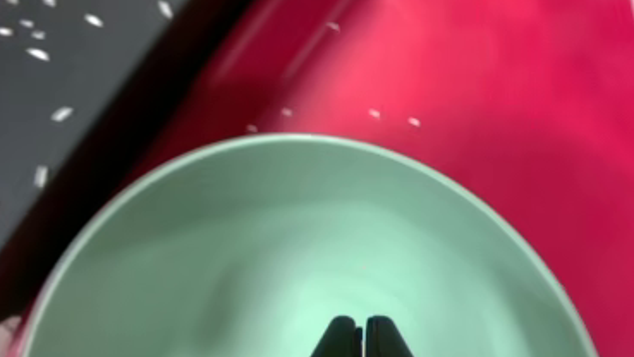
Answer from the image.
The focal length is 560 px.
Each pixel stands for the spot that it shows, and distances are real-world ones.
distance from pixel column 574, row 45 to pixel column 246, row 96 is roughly 9.1 cm
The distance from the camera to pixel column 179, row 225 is 14.0 cm.
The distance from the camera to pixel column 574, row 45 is 14.2 cm.
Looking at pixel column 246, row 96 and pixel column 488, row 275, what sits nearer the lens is pixel column 488, row 275.
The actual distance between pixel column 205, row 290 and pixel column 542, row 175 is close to 9.5 cm.
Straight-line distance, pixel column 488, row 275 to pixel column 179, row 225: 7.6 cm.
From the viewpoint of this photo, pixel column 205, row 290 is 15.4 cm away.
